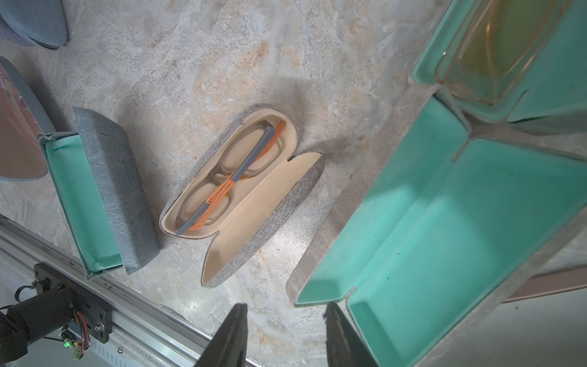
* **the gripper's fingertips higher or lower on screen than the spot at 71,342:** higher
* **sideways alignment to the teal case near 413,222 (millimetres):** 101 right
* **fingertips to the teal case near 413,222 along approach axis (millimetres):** 76
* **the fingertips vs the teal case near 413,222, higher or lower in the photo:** lower
